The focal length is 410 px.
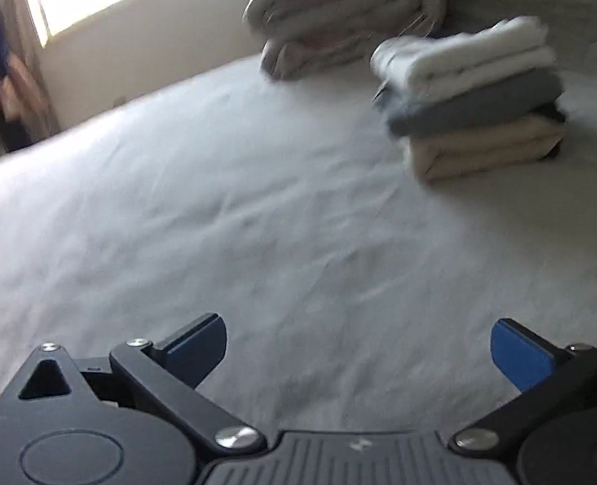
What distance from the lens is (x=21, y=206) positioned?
86.5 centimetres

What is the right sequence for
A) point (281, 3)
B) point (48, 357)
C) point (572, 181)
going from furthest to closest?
point (281, 3)
point (572, 181)
point (48, 357)

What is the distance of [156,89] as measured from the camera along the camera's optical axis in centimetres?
230.0

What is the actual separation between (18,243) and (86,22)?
6.594 feet

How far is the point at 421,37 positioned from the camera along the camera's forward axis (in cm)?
87.2

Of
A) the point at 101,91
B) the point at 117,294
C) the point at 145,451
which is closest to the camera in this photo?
the point at 145,451

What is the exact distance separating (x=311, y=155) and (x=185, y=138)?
374mm

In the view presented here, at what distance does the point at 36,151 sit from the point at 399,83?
60.25 inches

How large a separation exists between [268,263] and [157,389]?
31.6cm

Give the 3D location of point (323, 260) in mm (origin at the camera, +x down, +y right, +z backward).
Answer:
(16, 23, -375)

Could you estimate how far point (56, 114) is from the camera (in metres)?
2.222

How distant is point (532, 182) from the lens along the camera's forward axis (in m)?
0.364

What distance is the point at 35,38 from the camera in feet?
6.370

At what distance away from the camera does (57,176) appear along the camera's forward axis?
3.127 ft

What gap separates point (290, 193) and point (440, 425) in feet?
1.102

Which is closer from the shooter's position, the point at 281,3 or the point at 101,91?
the point at 281,3

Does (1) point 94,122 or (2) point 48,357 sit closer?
(2) point 48,357

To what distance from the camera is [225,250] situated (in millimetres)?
439

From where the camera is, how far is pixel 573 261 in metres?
0.269

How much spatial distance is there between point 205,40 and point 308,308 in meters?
2.322

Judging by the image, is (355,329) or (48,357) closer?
(48,357)

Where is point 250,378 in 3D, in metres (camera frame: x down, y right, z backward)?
(0.100, -0.037, -0.290)

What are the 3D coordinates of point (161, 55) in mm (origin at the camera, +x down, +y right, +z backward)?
(-1099, -860, -2200)
